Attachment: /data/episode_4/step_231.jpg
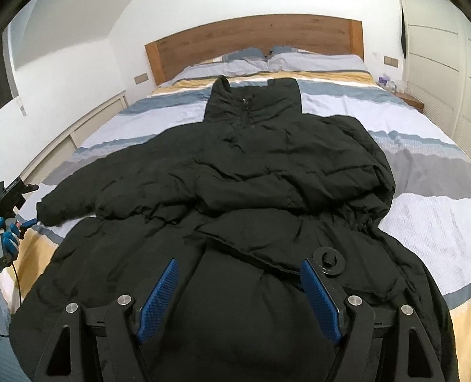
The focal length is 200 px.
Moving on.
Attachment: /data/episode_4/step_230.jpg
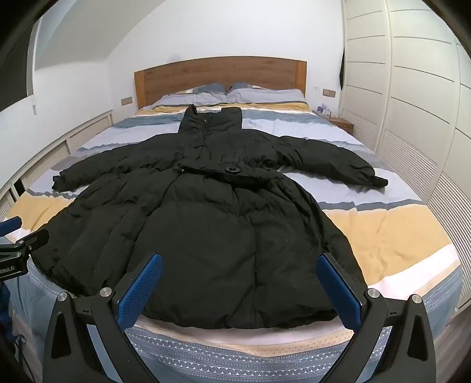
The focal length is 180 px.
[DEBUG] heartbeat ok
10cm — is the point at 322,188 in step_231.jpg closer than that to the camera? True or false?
false
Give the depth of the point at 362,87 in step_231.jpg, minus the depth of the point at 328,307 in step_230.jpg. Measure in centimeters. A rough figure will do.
64cm
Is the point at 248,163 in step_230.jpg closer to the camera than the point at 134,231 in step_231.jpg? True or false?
false
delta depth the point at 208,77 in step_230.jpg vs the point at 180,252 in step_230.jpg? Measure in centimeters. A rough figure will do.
132cm
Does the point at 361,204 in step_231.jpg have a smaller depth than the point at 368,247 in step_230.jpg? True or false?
true
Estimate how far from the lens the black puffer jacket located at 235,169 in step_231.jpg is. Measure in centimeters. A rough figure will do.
25cm
